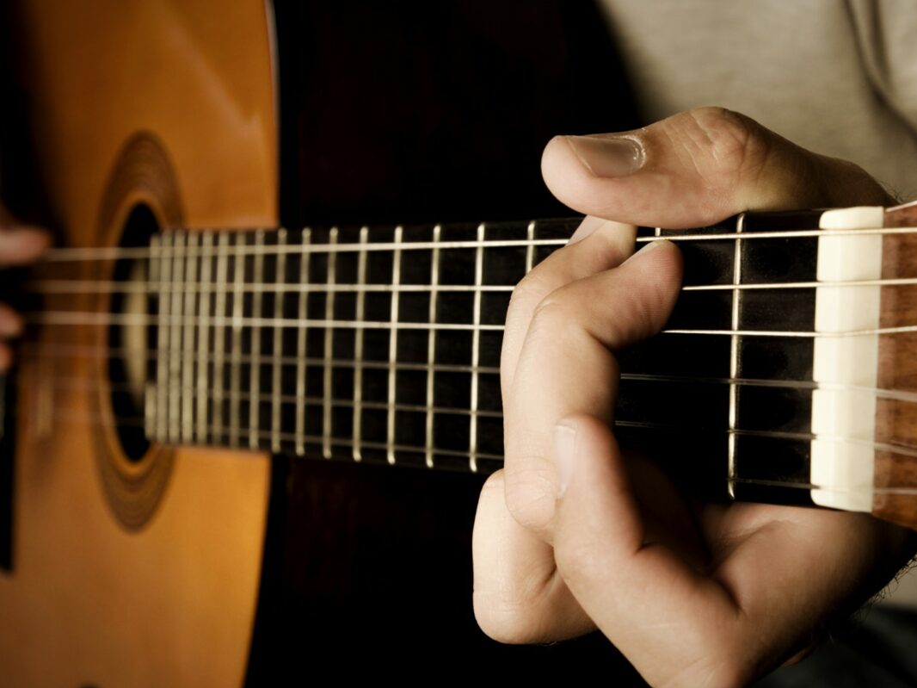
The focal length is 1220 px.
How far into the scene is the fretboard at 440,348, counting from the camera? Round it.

Close to 28 centimeters.

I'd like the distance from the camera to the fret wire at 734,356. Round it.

That's 23 centimeters.

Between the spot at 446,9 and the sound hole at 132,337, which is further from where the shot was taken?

I think the sound hole at 132,337.

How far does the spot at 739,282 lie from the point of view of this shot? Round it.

Maybe 22 centimeters.

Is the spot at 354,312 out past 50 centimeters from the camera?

No.

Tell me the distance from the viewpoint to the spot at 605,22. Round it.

Close to 35 centimeters.

